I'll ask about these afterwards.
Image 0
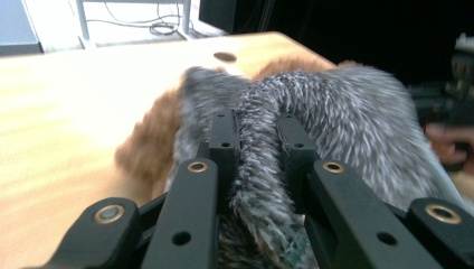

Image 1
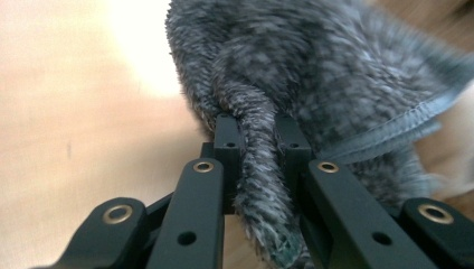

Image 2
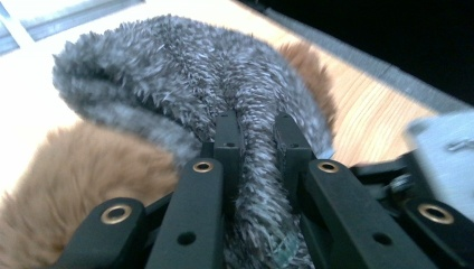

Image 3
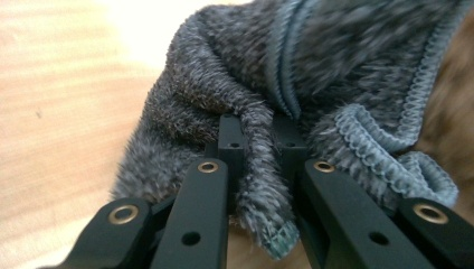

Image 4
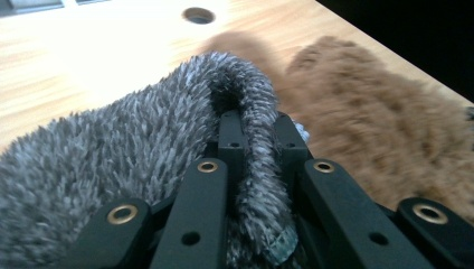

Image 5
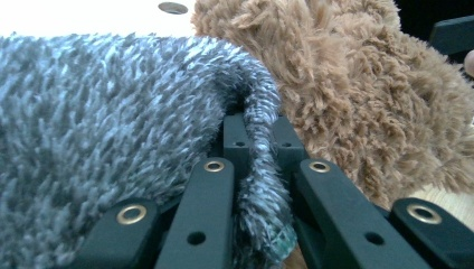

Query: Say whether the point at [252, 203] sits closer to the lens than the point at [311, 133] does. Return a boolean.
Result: true
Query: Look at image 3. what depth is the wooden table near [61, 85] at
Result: Approximately 18.1 centimetres.
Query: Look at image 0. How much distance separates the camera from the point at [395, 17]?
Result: Approximately 107.6 centimetres.
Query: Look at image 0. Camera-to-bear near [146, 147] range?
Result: I'd say 21.1 centimetres.
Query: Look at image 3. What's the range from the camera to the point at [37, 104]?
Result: It's about 16.7 centimetres away.
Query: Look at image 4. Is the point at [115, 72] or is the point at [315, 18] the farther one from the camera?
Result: The point at [315, 18], it's more distant.
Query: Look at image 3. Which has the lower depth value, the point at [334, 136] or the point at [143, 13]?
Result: The point at [334, 136] is closer.
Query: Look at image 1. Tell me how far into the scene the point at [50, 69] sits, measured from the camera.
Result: The camera is 20.9 centimetres from the point at [50, 69].
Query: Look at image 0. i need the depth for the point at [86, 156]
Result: Depth: 25.4 centimetres.
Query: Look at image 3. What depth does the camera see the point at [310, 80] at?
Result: 9.1 centimetres from the camera.
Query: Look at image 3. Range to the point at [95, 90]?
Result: Roughly 18.2 centimetres.
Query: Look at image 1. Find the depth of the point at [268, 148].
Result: Estimated at 9.1 centimetres.
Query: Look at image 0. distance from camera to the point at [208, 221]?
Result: 5.6 centimetres.
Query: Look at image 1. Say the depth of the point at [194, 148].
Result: The point at [194, 148] sits about 18.3 centimetres away.
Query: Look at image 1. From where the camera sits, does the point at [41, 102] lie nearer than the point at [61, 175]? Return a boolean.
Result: false
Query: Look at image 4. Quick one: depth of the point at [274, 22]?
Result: 40.3 centimetres.
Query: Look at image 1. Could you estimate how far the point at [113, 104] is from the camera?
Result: It's roughly 19.6 centimetres from the lens.
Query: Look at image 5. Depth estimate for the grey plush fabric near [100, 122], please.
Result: It's about 7.2 centimetres away.
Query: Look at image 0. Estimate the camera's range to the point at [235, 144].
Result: Looks like 8.7 centimetres.
